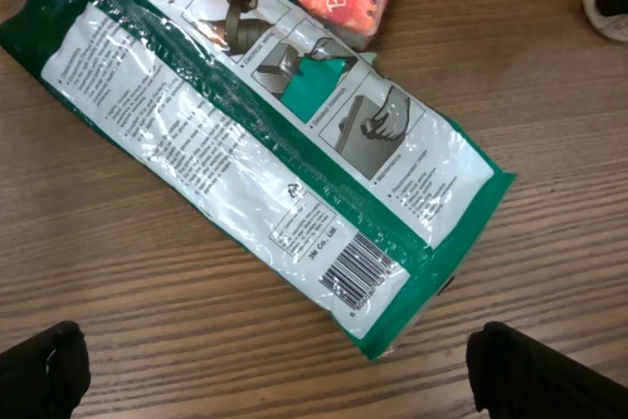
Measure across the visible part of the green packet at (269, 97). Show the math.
Real size ≈ 12.3 cm
Edge pixels: (185, 198), (328, 27)
Size in pixels = sqrt((328 - 185)^2 + (198 - 27)^2) = 223 px
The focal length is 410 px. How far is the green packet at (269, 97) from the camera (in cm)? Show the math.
Distance from the camera = focal length * real size / size in pixels = 410 * 12.3 / 223 = 22.6 cm
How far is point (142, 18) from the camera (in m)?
0.21
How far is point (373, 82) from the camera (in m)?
0.22
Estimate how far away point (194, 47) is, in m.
0.21
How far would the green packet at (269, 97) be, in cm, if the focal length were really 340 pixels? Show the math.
Distance from the camera = focal length * real size / size in pixels = 340 * 12.3 / 223 = 18.8 cm
